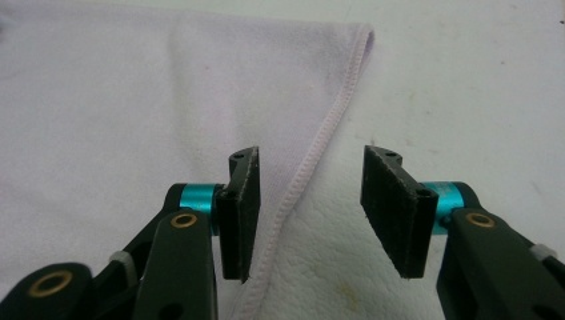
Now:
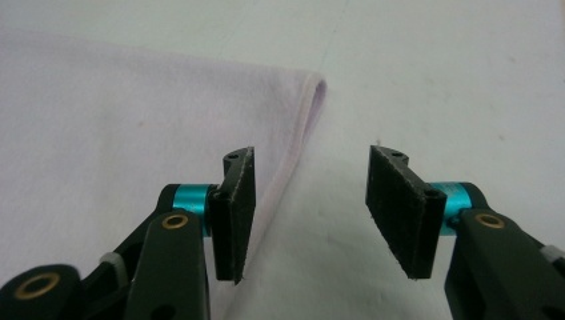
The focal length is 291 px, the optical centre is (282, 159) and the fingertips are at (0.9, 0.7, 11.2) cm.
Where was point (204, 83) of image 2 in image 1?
[262, 38]
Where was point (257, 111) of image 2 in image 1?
[314, 57]
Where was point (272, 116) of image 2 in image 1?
[328, 61]
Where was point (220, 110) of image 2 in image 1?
[277, 59]
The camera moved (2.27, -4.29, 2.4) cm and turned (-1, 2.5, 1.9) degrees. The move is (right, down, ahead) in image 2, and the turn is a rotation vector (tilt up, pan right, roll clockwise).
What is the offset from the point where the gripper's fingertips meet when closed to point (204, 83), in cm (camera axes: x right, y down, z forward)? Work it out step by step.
Match in image 1: (262, 38)
Lens distortion: small
With the camera's turn undone = (262, 38) rotated by (1, -2.5, -1.9) degrees = (245, 32)
Shift in y = 32 - 83 = -51 px
Pixels from centre = 32 - 159 = -127 px
Depth = (focal length * move down - pixels from centre * move ahead) / shift = (291 * (-4.29) - (-127) * 2.4) / (-51) = (-1248.39 - (-304.8)) / (-51) = -943.59 / (-51) = 18.5 cm
Right of the camera = (x - centre x) * depth / focal length = (204 - 282) * 18.5 / 291 = -5.0 cm
Down from the camera = (y - centre y) * depth / focal length = (83 - 159) * 18.5 / 291 = -4.8 cm
From the fingertips = (right, down, depth) - fingertips = (-5.0, -4.8, 18.5) - (0.9, 0.7, 11.2) = (-5.9, -5.5, 7.3) cm
If I closed now, would that point be between the fingertips? no
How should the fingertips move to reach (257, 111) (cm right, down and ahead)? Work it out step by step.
Match in image 1: (314, 57)
Lens distortion: small
With the camera's turn undone = (314, 57) rotated by (1, -2.5, -1.9) degrees = (298, 51)
Shift in y = 51 - 111 = -60 px
Pixels from centre = 51 - 159 = -108 px
Depth = (focal length * move down - pixels from centre * move ahead) / shift = (291 * (-4.29) - (-108) * 2.4) / (-60) = (-1248.39 - (-259.2)) / (-60) = -989.19 / (-60) = 16.5 cm
Right of the camera = (x - centre x) * depth / focal length = (257 - 282) * 16.5 / 291 = -1.4 cm
Down from the camera = (y - centre y) * depth / focal length = (111 - 159) * 16.5 / 291 = -2.7 cm
From the fingertips = (right, down, depth) - fingertips = (-1.4, -2.7, 16.5) - (0.9, 0.7, 11.2) = (-2.3, -3.4, 5.3) cm
If I closed now, would that point be between the fingertips? no
